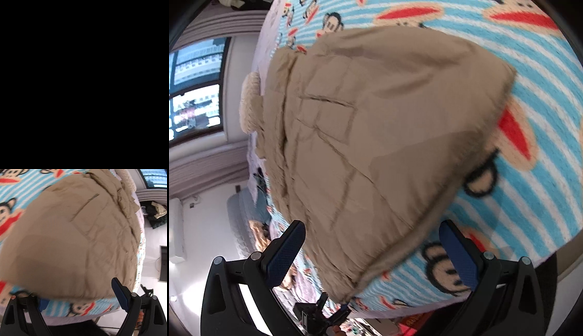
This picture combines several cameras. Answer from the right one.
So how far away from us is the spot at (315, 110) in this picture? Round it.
16 centimeters
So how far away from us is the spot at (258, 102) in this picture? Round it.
36 centimeters
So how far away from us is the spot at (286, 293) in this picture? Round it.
88 centimeters
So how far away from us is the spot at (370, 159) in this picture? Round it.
12 centimeters
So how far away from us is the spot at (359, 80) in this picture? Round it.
11 centimeters
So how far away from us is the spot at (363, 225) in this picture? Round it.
14 centimeters
